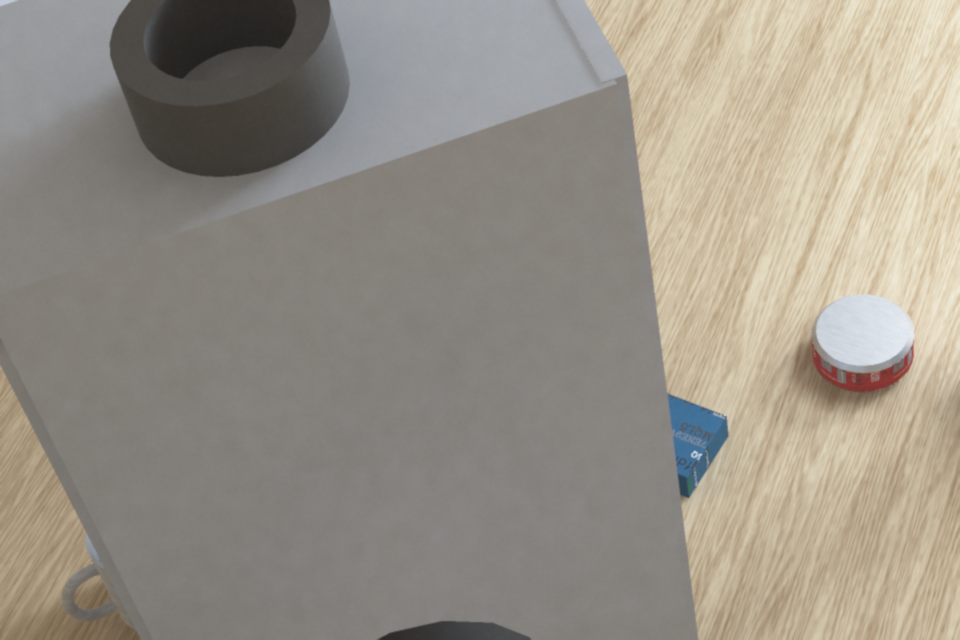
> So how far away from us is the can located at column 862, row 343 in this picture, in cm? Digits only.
173
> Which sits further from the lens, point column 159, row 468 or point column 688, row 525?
point column 688, row 525
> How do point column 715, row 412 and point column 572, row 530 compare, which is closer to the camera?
point column 572, row 530
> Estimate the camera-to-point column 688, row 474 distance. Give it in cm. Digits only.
168
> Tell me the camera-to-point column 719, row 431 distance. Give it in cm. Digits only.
171
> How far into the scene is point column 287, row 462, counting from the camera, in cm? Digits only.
113
